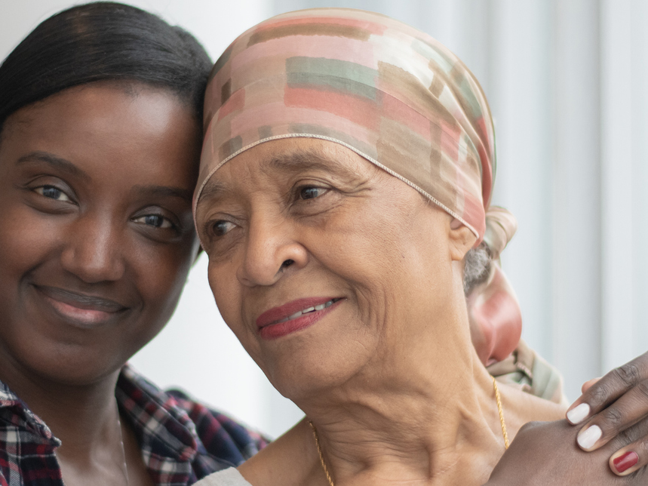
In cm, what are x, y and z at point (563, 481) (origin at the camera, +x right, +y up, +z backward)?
(21, -21, -108)

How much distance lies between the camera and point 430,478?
1223 mm

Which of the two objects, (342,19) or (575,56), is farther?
(575,56)

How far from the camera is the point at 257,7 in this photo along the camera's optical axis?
2481 millimetres

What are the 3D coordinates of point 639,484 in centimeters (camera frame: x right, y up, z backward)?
(28, -21, -110)

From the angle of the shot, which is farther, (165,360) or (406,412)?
(165,360)

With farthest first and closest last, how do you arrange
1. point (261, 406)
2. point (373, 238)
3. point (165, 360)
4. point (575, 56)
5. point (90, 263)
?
point (261, 406), point (165, 360), point (575, 56), point (90, 263), point (373, 238)

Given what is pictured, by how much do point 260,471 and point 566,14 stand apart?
981 millimetres

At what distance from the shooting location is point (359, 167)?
112 centimetres

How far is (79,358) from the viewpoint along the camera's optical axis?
4.72 feet

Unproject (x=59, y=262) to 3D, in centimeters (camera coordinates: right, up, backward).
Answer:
(-29, -2, -139)

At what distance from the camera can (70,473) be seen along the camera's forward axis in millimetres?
1537

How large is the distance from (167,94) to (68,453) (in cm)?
47

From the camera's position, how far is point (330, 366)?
113cm

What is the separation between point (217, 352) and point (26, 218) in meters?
1.05

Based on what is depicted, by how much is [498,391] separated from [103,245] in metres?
0.45

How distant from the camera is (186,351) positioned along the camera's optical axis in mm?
2362

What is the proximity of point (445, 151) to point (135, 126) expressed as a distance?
0.37m

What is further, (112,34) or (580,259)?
(580,259)

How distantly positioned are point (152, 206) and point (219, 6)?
108cm

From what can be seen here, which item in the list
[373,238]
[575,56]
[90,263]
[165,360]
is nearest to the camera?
[373,238]

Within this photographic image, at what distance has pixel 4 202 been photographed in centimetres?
140

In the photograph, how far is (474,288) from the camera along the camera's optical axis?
51.7 inches
